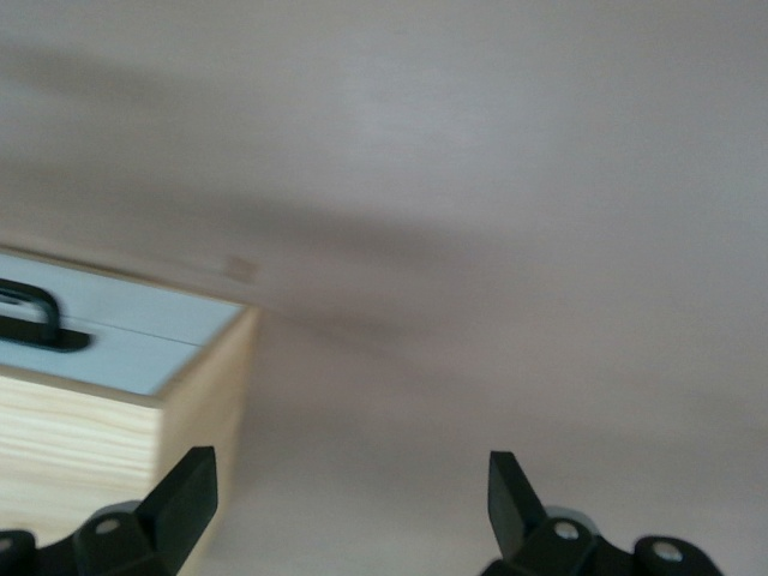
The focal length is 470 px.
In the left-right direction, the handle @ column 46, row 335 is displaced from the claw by 8 inches to the left.
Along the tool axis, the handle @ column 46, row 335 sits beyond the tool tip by 6 inches.
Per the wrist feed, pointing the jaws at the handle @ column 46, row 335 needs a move up.
